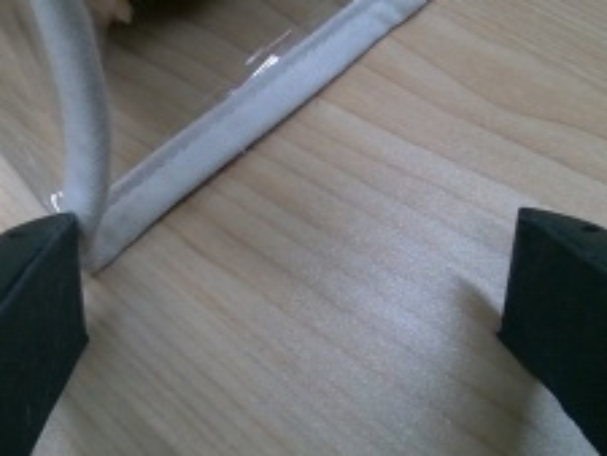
Question: In this picture, how far from the camera is point (141, 76)? No need to be exact.
Answer: I'd estimate 13 cm.

Question: In this picture, how far from the camera is point (551, 122)? No need to be exact.
Answer: I'd estimate 13 cm.

Question: In this picture, how far from the camera is point (476, 254)? No need to be exact.
Answer: I'd estimate 12 cm.

Question: In this picture, how far from the camera is point (211, 9)? No need to be exact.
Answer: I'd estimate 14 cm.

Question: In this picture, how far from the camera is point (362, 136)? No need to be exact.
Answer: I'd estimate 13 cm.

Question: In this picture, how far from the camera is point (36, 403)? No need to be exact.
Answer: I'd estimate 7 cm.

